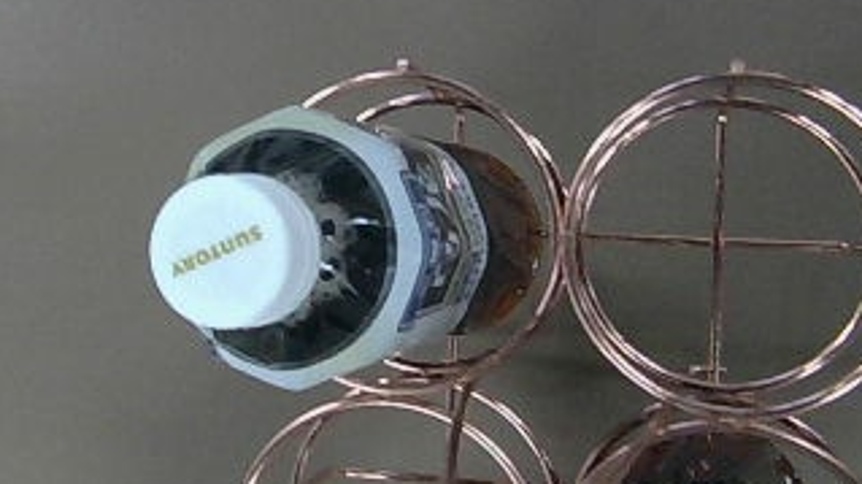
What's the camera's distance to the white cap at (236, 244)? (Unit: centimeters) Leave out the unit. 30.2
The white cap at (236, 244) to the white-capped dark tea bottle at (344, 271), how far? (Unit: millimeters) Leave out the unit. 36
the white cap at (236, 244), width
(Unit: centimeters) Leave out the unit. 4.2
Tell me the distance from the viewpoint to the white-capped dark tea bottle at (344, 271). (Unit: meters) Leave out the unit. 0.325
